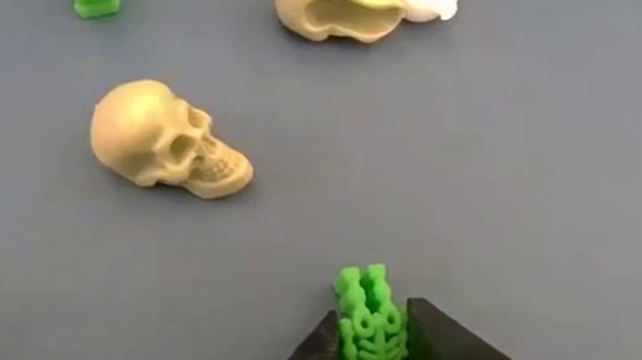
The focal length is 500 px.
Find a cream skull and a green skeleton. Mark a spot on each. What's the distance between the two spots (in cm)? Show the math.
Cream skull: at (165, 139), depth ≈ 10.0 cm
Green skeleton: at (369, 359), depth ≈ 9.6 cm
Offset in the image plane ≈ 6.0 cm
Depth offset = 10.0 - 9.6 = 0.4 cm
Total distance = sqrt(offset in the image plane^2 + depth offset^2) = sqrt(6.0^2 + 0.4^2) = 6.0 cm
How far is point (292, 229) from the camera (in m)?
0.119
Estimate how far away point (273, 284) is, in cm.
11.3
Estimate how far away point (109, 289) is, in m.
0.106
